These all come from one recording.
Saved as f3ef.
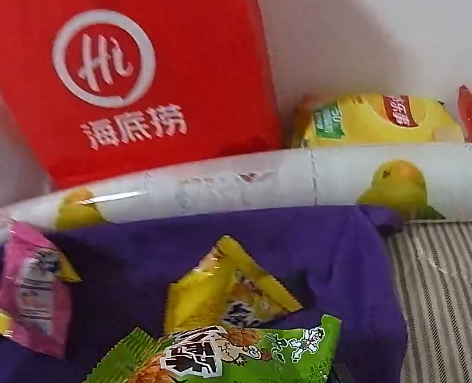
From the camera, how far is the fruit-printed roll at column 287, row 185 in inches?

9.8 inches

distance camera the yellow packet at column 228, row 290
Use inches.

7.4 inches

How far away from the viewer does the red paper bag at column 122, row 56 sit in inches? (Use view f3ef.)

9.8 inches

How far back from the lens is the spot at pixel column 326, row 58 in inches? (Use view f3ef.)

14.1 inches

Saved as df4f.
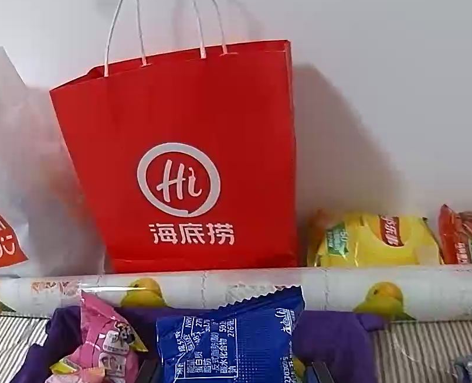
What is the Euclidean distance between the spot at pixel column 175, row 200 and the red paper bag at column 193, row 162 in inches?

2.0 inches

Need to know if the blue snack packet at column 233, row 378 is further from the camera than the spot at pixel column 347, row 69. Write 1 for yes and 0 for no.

0

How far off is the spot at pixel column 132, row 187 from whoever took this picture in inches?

14.3 inches

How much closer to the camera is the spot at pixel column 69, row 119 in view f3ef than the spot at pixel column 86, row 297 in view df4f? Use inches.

2.4 inches

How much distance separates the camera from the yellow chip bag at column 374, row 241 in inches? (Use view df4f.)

15.9 inches

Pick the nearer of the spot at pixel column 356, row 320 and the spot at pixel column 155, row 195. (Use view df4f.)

the spot at pixel column 356, row 320

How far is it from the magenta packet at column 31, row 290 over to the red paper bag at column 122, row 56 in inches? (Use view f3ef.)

7.2 inches

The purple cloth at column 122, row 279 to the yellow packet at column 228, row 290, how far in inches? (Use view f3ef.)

4.7 inches

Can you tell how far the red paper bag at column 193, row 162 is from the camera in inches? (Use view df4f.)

13.3 inches

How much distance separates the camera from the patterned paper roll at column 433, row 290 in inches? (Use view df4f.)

12.5 inches

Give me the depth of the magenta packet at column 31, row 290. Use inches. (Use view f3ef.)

8.7 inches

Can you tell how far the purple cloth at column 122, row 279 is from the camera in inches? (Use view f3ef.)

10.7 inches

